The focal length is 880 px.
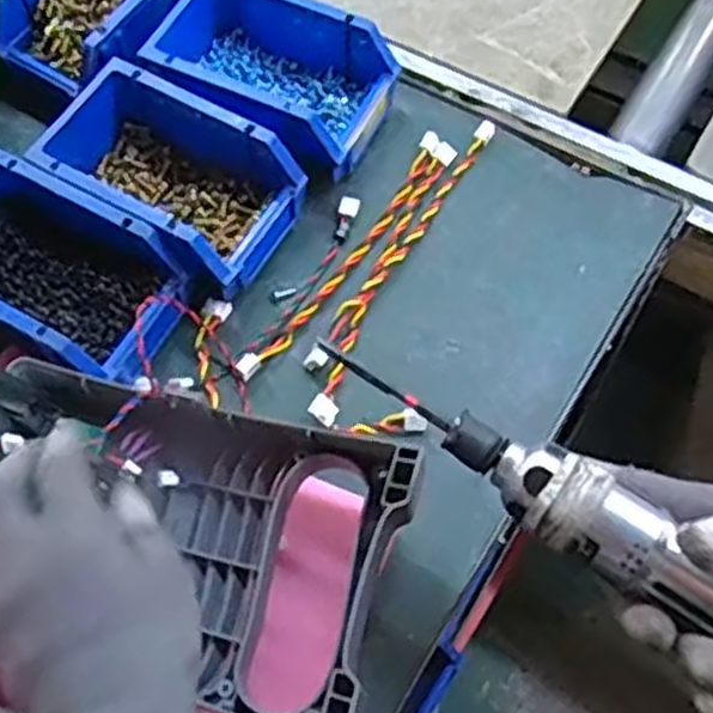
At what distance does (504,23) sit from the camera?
728mm

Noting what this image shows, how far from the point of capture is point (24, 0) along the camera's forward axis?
64.6 centimetres

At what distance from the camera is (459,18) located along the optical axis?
73.4 centimetres

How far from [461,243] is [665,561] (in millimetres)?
299

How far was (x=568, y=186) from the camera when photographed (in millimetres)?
644

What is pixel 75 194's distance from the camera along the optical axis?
556mm

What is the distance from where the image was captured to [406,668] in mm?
509

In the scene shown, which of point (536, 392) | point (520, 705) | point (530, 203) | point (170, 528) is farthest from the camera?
point (520, 705)

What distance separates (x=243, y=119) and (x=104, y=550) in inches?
12.86

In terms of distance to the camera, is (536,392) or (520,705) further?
(520,705)

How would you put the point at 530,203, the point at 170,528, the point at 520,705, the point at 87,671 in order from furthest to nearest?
the point at 520,705 → the point at 530,203 → the point at 170,528 → the point at 87,671

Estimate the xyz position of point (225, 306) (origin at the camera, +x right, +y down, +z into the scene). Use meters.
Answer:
(-0.089, -0.034, 0.597)

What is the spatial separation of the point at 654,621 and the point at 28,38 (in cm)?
58.5

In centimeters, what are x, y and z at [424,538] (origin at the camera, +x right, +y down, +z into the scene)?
(4.1, 11.1, 54.0)

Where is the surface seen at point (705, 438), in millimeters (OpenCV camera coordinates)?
(470, 110, 1215)

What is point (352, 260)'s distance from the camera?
0.616 m

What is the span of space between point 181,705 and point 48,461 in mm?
117

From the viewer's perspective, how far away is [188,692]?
0.341 m

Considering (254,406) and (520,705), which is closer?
(254,406)

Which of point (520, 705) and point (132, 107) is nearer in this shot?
point (132, 107)

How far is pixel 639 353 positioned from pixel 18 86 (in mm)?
864

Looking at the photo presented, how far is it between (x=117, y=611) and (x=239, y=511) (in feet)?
0.575

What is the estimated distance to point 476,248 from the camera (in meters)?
0.625
